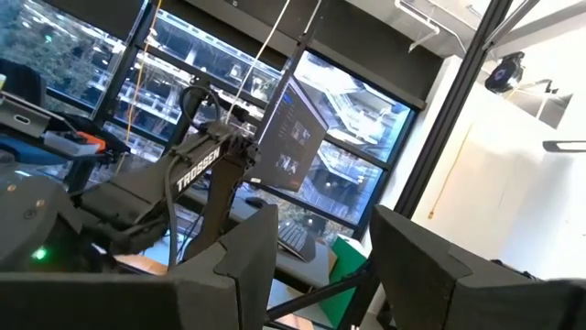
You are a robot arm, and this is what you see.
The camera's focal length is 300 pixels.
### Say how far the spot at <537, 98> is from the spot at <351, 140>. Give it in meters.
1.99

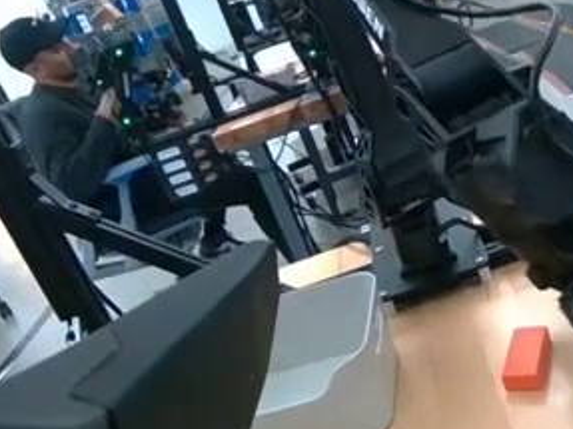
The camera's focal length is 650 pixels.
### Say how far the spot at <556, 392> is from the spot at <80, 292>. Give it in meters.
0.48

